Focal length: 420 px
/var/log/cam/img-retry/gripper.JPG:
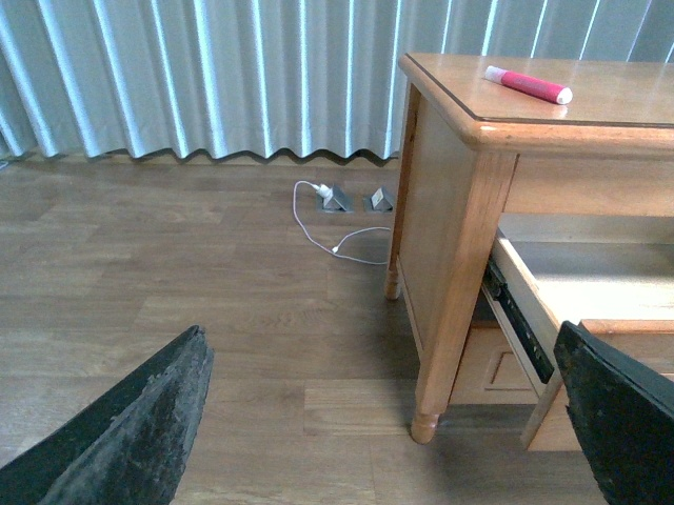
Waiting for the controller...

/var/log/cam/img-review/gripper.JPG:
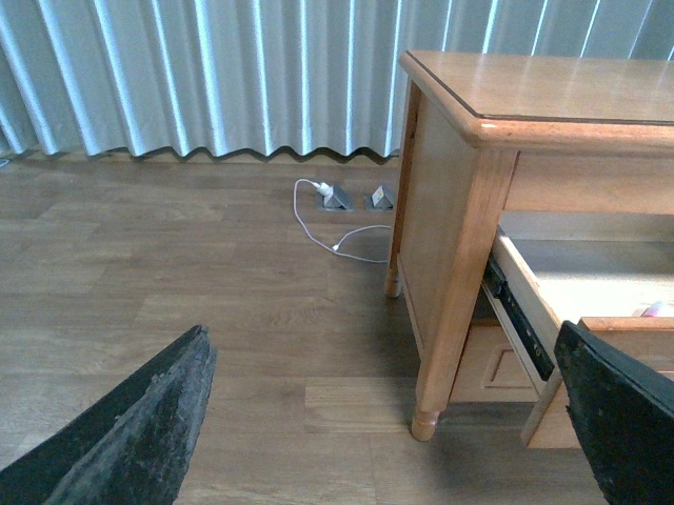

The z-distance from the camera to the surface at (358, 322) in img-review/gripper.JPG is 35.5 inches.
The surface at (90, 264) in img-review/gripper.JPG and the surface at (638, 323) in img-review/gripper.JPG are 44.8 inches apart.
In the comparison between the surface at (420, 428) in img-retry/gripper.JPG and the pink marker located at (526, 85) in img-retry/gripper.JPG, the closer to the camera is the pink marker located at (526, 85) in img-retry/gripper.JPG.
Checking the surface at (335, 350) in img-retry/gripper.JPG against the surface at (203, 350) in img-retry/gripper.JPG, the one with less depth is the surface at (203, 350) in img-retry/gripper.JPG.
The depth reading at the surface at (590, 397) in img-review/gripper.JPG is 3.3 inches.
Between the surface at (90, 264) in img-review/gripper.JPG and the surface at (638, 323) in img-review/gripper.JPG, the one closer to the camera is the surface at (638, 323) in img-review/gripper.JPG.
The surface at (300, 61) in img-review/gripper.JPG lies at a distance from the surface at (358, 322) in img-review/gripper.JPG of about 38.9 inches.
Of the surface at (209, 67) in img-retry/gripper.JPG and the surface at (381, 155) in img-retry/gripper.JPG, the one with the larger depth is the surface at (381, 155) in img-retry/gripper.JPG.
